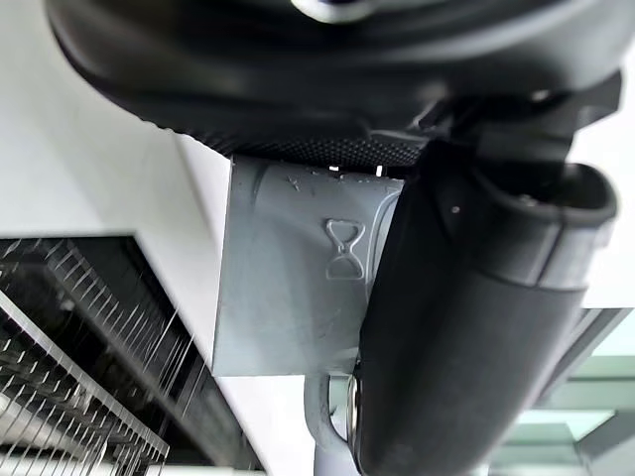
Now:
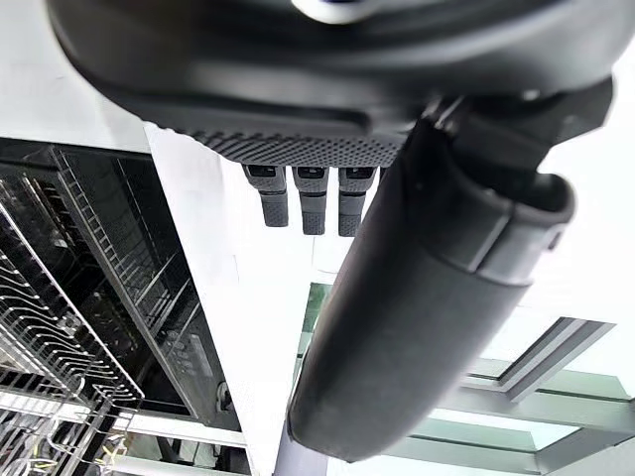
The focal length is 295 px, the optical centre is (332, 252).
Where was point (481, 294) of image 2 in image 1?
on the gripper
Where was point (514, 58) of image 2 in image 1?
on the gripper
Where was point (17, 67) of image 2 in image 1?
out of view
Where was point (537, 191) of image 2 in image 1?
on the gripper
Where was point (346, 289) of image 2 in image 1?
on the gripper
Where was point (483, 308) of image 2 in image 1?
on the gripper
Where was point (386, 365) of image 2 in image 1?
on the gripper
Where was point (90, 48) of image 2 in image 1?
on the gripper
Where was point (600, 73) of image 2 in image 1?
on the gripper
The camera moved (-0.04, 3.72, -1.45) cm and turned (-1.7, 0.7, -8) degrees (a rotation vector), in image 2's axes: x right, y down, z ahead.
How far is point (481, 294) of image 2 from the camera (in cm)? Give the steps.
Match in image 1: it moves with the camera, so can't triangulate
Estimated depth ≈ 5.3 cm
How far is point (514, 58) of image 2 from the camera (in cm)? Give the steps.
Match in image 1: it moves with the camera, so can't triangulate
Estimated depth ≈ 4.2 cm
